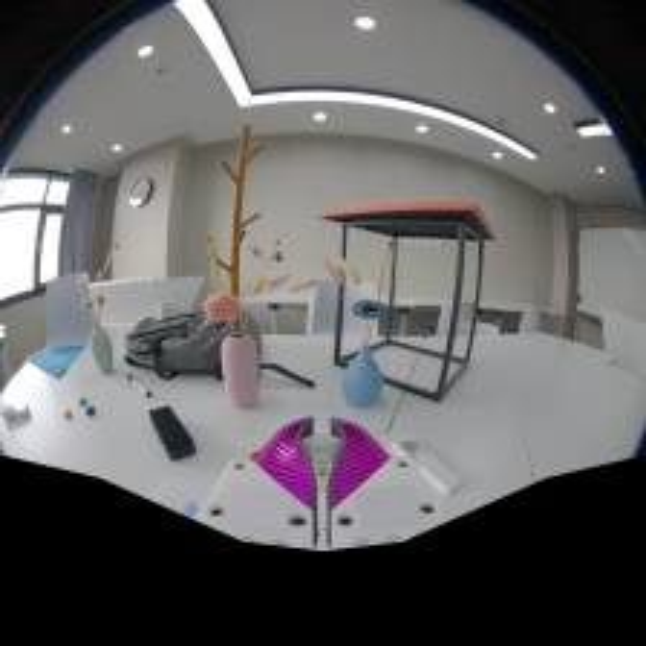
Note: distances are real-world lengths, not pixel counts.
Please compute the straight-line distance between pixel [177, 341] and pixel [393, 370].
62.7 cm.
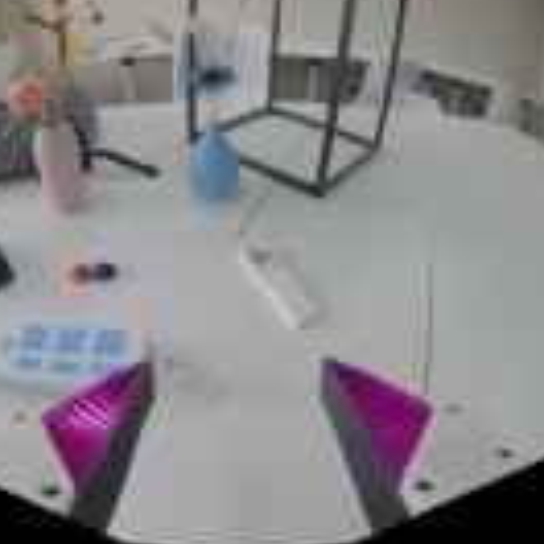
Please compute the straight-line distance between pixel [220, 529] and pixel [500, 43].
404.1 cm.
